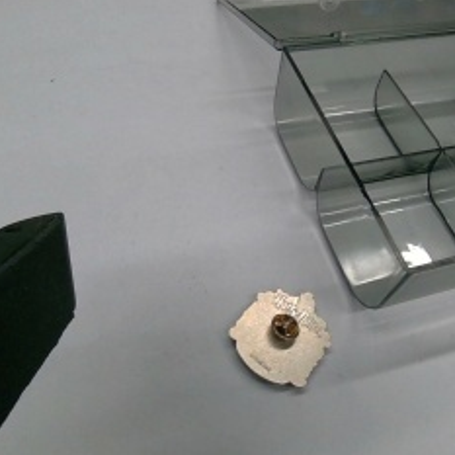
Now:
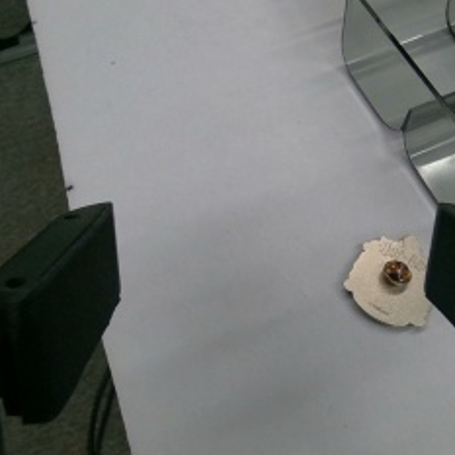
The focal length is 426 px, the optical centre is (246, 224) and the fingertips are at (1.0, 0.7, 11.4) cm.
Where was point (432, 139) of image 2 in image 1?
[342, 203]
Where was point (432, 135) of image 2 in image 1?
[343, 200]
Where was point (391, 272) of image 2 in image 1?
[279, 325]
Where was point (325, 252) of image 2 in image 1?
[217, 296]
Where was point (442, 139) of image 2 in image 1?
[351, 205]
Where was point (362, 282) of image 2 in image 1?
[248, 332]
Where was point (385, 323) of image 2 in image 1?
[264, 378]
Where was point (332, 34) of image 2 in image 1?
[270, 97]
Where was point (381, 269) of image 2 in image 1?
[270, 321]
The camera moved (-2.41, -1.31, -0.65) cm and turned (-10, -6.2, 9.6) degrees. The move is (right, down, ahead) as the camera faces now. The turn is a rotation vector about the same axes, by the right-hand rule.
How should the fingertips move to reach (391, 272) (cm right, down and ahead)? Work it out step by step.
Match in image 1: (279, 325)
Lens distortion: small
With the camera's turn undone = (279, 325) rotated by (10, 6.2, -9.6) degrees = (335, 239)
Parallax in x = 335 - 391 = -56 px
Pixels from centre = 335 - 246 = 89 px
Depth = (focal length * move right - pixels from centre * move ahead) / parallax = (426 * (-2.41) - 89 * (-0.65)) / (-56) = (-1026.66 - (-57.85)) / (-56) = -968.81 / (-56) = 17.3 cm
Right of the camera = (x - centre x) * depth / focal length = (391 - 246) * 17.3 / 426 = 5.9 cm
Down from the camera = (y - centre y) * depth / focal length = (272 - 224) * 17.3 / 426 = 1.9 cm
Offset = (right, down, depth) - fingertips = (5.9, 1.9, 17.3) - (1.0, 0.7, 11.4) = (4.9, 1.2, 5.9) cm
Between the fingers? no
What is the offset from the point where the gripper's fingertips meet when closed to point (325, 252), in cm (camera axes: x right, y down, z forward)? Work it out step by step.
Match in image 1: (217, 296)
Lens distortion: small
With the camera's turn undone = (217, 296) rotated by (10, 6.2, -9.6) degrees = (269, 221)
Parallax in x = 269 - 325 = -56 px
Pixels from centre = 269 - 246 = 23 px
Depth = (focal length * move right - pixels from centre * move ahead) / parallax = (426 * (-2.41) - 23 * (-0.65)) / (-56) = (-1026.66 - (-14.95)) / (-56) = -1011.71 / (-56) = 18.1 cm
Right of the camera = (x - centre x) * depth / focal length = (325 - 246) * 18.1 / 426 = 3.4 cm
Down from the camera = (y - centre y) * depth / focal length = (252 - 224) * 18.1 / 426 = 1.2 cm
Offset = (right, down, depth) - fingertips = (3.4, 1.2, 18.1) - (1.0, 0.7, 11.4) = (2.4, 0.5, 6.7) cm
Between the fingers? no
